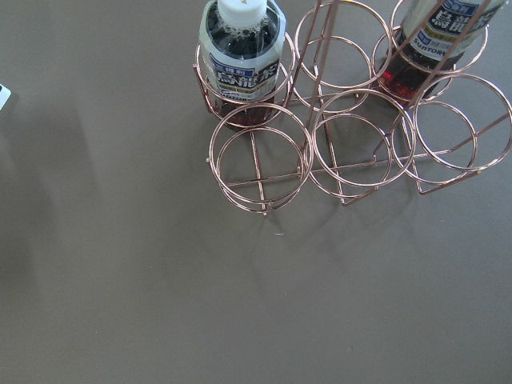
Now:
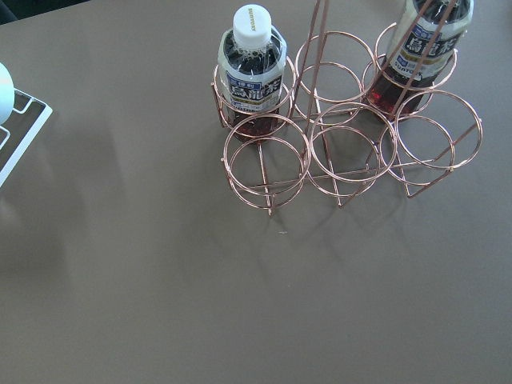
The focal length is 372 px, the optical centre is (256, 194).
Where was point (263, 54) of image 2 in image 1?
[256, 32]
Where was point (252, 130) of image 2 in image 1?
[243, 118]
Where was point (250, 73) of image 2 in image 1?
[240, 57]
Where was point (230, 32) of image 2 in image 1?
[214, 3]
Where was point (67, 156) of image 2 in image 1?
[30, 146]
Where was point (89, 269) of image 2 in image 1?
[60, 277]
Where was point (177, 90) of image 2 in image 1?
[156, 68]
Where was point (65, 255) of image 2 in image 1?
[32, 262]
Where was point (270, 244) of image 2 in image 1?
[264, 247]
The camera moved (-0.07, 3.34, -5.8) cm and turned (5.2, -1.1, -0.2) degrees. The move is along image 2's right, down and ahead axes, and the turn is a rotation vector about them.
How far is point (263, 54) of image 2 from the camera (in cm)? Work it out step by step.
Match in image 1: (256, 32)
Lens distortion: small
With the camera's turn undone = (256, 32) rotated by (-5.2, 1.1, 0.2) degrees = (264, 71)
Shift in y = 71 - 54 = 17 px
Pixels from centre = 71 - 194 = -123 px
Depth = (focal length × move down - pixels from centre × move ahead) / shift = (372 × 3.34 - (-123) × (-5.8)) / 17 = (1242.48 - 713.4) / 17 = 529.08 / 17 = 31.1 cm
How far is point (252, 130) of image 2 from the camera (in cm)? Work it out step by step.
Match in image 1: (243, 118)
Lens distortion: small
With the camera's turn undone = (243, 118) rotated by (-5.2, 1.1, 0.2) degrees = (250, 153)
Shift in y = 153 - 130 = 23 px
Pixels from centre = 153 - 194 = -41 px
Depth = (focal length × move down - pixels from centre × move ahead) / shift = (372 × 3.34 - (-41) × (-5.8)) / 23 = (1242.48 - 237.8) / 23 = 1004.68 / 23 = 43.7 cm
